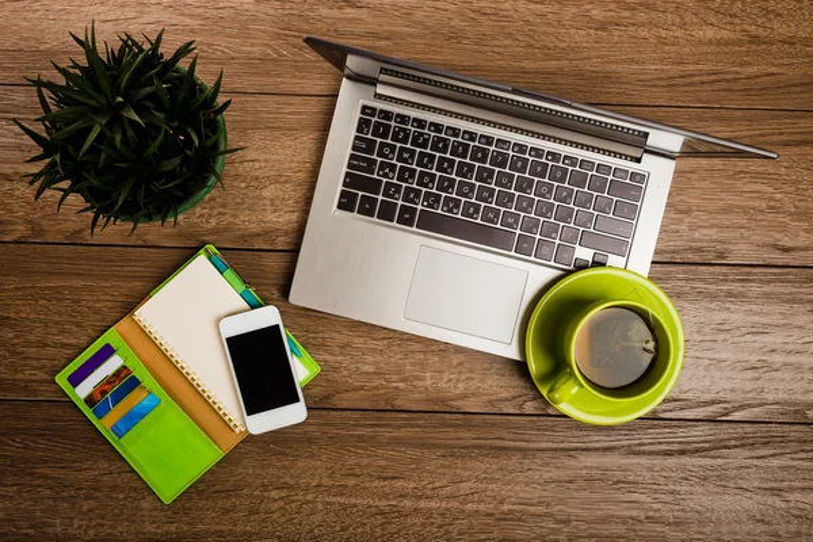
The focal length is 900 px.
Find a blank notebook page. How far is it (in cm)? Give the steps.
Location: (197, 332)
Edges: (179, 273), (235, 430)
Size in pixels = √((235 − 179)² + (430 − 273)²) = 167 px
True size ≈ 15.7 cm
Distance = focal length × true size ÷ size in pixels = 900 × 15.7 ÷ 167 = 84.6 cm
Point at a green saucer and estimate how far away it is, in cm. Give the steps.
Location: (567, 309)
Edges: (592, 268), (602, 424)
Size in pixels = √((602 − 592)² + (424 − 268)²) = 156 px
True size ≈ 14.2 cm
Distance = focal length × true size ÷ size in pixels = 900 × 14.2 ÷ 156 = 81.9 cm
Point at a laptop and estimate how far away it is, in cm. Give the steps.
Location: (473, 199)
Edges: (310, 216), (774, 155)
Size in pixels = √((774 − 310)² + (216 − 155)²) = 468 px
True size ≈ 42.8 cm
Distance = focal length × true size ÷ size in pixels = 900 × 42.8 ÷ 468 = 82.3 cm
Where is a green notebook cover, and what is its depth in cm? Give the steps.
Location: (164, 424)
Edges: (140, 473), (221, 256)
Size in pixels = √((221 − 140)² + (473 − 256)²) = 232 px
True size ≈ 21.8 cm
Distance = focal length × true size ÷ size in pixels = 900 × 21.8 ÷ 232 = 84.6 cm
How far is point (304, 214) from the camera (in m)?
0.852
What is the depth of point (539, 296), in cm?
82.4
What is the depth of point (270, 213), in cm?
85.3
